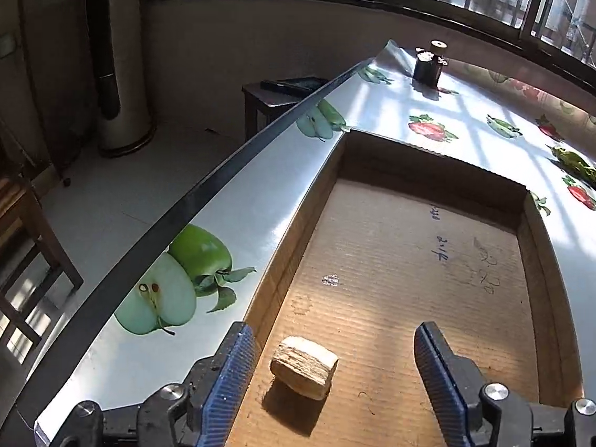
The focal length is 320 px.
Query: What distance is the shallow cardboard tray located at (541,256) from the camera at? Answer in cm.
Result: 24.2 centimeters.
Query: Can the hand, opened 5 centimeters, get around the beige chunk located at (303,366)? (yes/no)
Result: Yes.
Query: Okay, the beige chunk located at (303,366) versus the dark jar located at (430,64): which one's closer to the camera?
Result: The beige chunk.
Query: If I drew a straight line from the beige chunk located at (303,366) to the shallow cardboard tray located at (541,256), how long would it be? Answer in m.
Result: 0.222 meters.
